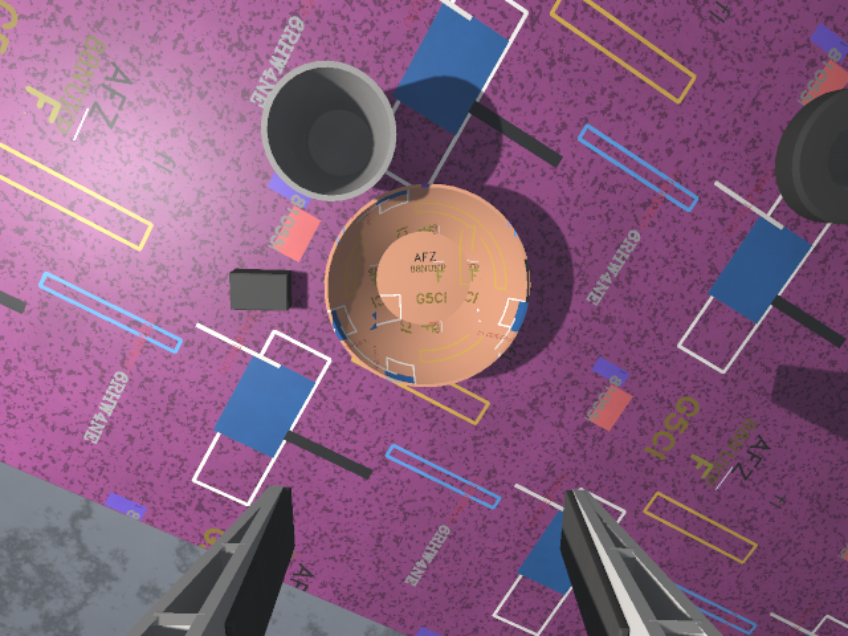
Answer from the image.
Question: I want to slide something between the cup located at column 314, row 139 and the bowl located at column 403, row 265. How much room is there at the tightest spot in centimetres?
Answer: 1.1

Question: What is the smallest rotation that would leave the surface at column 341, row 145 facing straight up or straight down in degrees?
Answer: 0

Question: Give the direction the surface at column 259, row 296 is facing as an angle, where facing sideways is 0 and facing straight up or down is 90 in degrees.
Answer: 90

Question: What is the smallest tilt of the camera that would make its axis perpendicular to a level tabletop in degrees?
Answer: 14

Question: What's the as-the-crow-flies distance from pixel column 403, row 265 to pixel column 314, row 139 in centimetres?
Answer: 9.9

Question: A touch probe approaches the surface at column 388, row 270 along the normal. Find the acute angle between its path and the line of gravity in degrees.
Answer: 0

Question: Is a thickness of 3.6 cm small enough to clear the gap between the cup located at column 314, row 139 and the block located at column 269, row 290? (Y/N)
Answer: Y

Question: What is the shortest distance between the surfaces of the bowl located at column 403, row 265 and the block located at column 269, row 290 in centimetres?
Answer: 3.8

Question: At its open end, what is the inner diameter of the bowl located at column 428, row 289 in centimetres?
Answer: 12.3

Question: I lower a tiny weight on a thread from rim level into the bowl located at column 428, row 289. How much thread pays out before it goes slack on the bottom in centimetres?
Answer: 4.0

